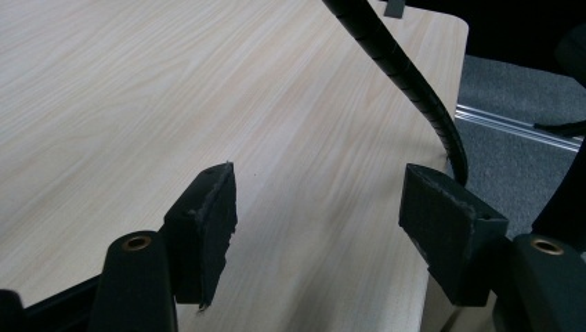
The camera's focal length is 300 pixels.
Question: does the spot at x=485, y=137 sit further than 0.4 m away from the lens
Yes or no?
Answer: Yes.

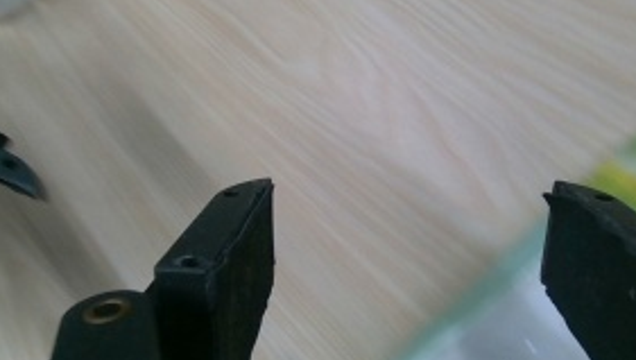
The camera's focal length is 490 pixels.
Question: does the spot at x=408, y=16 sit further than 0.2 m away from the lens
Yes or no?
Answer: Yes.

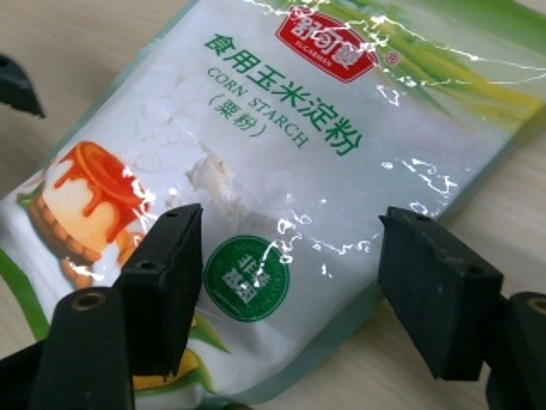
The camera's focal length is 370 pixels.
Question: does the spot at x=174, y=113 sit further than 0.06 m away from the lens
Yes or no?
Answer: Yes.

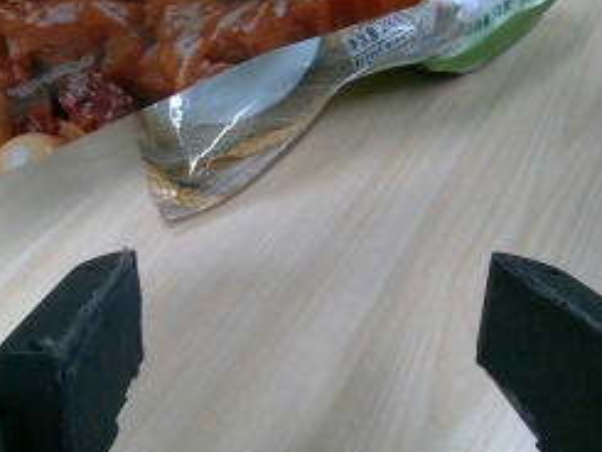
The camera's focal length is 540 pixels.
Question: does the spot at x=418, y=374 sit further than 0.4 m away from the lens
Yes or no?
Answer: No.

